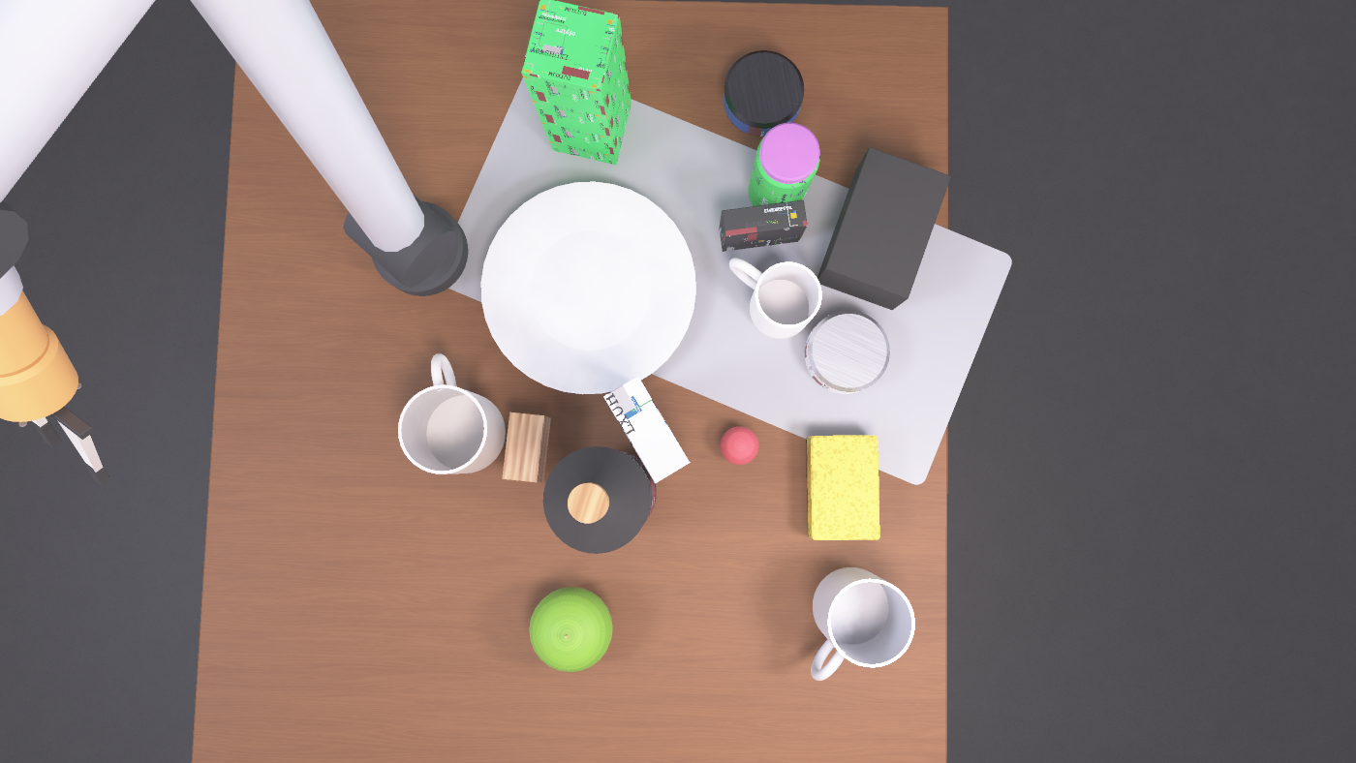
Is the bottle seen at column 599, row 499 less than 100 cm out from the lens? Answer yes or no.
yes
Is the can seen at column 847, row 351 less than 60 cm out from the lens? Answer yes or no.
no
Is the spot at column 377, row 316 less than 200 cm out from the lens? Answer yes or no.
yes
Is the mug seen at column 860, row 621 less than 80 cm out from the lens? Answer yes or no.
no
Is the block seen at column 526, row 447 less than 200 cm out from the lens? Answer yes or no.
yes
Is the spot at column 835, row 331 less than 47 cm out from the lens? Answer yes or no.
no
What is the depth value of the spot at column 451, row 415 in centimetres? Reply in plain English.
The camera is 107.0 cm from the spot at column 451, row 415.
